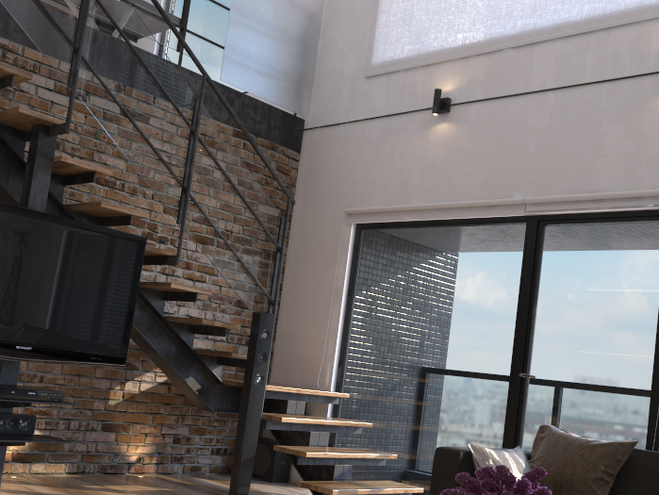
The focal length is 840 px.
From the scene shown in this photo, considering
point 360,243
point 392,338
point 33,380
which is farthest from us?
point 360,243

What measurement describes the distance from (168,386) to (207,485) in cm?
79

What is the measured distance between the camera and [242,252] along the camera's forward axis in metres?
5.39

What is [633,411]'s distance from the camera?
4.69 metres

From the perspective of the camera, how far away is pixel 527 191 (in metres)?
5.41

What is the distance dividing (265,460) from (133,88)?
2993 millimetres

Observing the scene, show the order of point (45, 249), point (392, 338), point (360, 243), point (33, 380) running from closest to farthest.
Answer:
point (45, 249), point (33, 380), point (392, 338), point (360, 243)

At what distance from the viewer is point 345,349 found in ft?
20.8

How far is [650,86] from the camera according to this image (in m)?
4.95

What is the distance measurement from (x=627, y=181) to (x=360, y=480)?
111 inches

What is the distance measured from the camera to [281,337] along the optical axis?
22.3 feet

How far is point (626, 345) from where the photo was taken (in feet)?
15.8

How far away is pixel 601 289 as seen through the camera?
4.98 m

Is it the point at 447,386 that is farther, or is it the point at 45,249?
the point at 447,386

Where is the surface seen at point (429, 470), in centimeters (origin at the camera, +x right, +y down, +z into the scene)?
(68, 152, 558)

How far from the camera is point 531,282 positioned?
532 cm

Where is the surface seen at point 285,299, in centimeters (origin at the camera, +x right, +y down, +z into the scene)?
(-36, 43, 685)

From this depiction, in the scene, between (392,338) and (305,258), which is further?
(305,258)

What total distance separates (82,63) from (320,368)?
289 centimetres

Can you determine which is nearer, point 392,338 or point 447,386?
point 447,386

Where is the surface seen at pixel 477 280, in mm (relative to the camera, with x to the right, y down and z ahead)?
(1005, 223, 5626)

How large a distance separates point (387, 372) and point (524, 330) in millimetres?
1179

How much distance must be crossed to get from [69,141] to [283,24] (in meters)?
2.13
